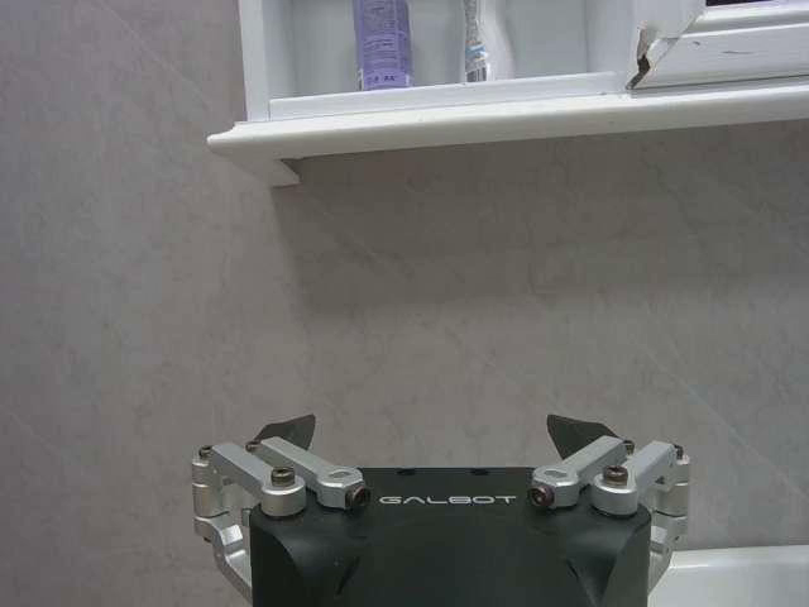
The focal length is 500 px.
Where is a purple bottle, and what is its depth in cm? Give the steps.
Position in the image: (381, 19)
Edges: (357, 45), (410, 41)
Apparent span = sqrt((410 - 357)**2 + (45 - 41)**2) = 53 px
Physical span ~ 4.2 cm
Depth = focal length * physical span / apparent span = 500 * 4.2 / 53 = 39.6 cm
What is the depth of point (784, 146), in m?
0.448
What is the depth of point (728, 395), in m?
0.461
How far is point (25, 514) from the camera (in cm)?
50.5
